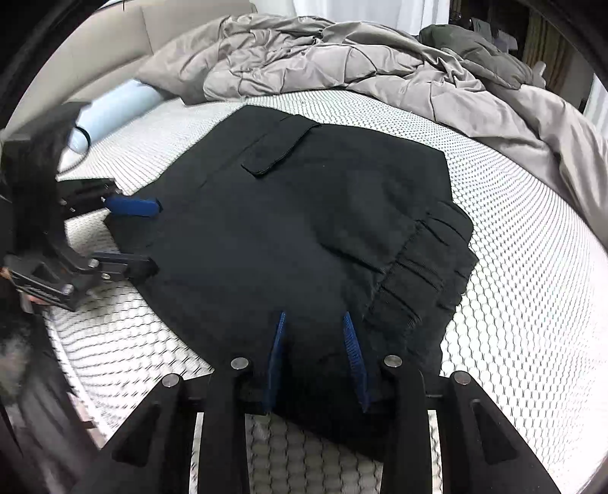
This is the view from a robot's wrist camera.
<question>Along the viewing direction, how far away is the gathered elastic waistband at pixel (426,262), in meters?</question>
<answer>Around 0.140 m.</answer>
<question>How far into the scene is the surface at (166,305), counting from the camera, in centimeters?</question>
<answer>Around 12.5 cm.</answer>
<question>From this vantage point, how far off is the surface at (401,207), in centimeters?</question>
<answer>Around 16.2 cm.</answer>
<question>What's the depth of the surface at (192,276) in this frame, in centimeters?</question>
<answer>Around 13.3 cm.</answer>
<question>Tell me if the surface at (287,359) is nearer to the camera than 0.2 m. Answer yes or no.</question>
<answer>Yes.</answer>
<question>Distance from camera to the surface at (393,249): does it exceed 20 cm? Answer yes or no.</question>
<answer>No.</answer>
